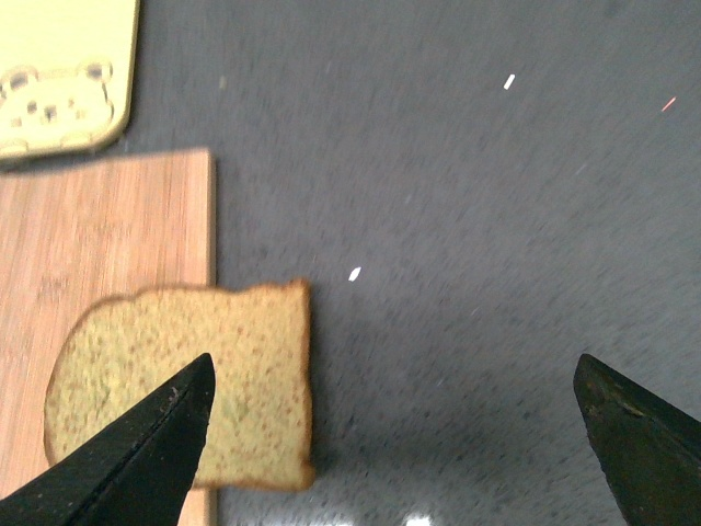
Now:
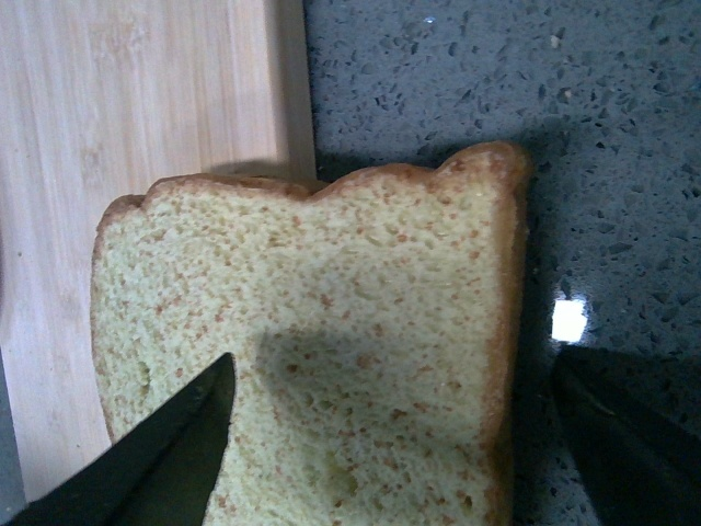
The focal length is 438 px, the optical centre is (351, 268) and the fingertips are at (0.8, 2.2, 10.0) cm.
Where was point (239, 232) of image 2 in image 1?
[197, 308]
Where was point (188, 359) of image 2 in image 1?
[151, 372]
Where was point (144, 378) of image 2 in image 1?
[107, 392]
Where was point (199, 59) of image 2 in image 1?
[164, 243]
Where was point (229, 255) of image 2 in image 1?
[190, 317]
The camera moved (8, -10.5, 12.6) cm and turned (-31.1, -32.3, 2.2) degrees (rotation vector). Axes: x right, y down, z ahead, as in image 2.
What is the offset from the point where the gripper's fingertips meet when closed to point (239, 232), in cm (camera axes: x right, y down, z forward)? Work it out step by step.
In image 1: (197, 308)
Lens distortion: small
Without the rotation = (197, 308) rotated by (31.1, 32.3, -2.2) degrees = (452, 53)
Shift in x = 452 - 239 = 213 px
Pixels from centre = 452 - 351 = 101 px
Depth = (focal length · move right - pixels from centre · move ahead) / shift = (438 · 8 - 101 · 12.6) / 213 = (3504 - 1272.6) / 213 = 2231.4 / 213 = 10.5 cm
Right of the camera = (x - centre x) · depth / focal length = (239 - 351) · 10.5 / 438 = -2.7 cm
Down from the camera = (y - centre y) · depth / focal length = (232 - 268) · 10.5 / 438 = -0.9 cm
From the fingertips = (right, down, depth) - fingertips = (-2.7, -0.9, 10.5) - (0.8, 2.2, 10.0) = (-3.5, -3.1, 0.5) cm
Between the fingers? no
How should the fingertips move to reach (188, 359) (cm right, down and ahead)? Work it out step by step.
In image 1: (151, 372)
Lens distortion: small
Without the rotation = (151, 372) rotated by (31.1, 32.3, -2.2) degrees = (414, 125)
Shift in y = 125 - 359 = -234 px
Pixels from centre = 125 - 268 = -143 px
Depth = (focal length · move down - pixels from centre · move ahead) / shift = (438 · (-10.5) - (-143) · 12.6) / (-234) = (-4599 - (-1801.8)) / (-234) = -2797.2 / (-234) = 12.0 cm
Right of the camera = (x - centre x) · depth / focal length = (188 - 351) · 12.0 / 438 = -4.5 cm
Down from the camera = (y - centre y) · depth / focal length = (359 - 268) · 12.0 / 438 = 2.5 cm
From the fingertips = (right, down, depth) - fingertips = (-4.5, 2.5, 12.0) - (0.8, 2.2, 10.0) = (-5.3, 0.3, 2.0) cm
Between the fingers? no
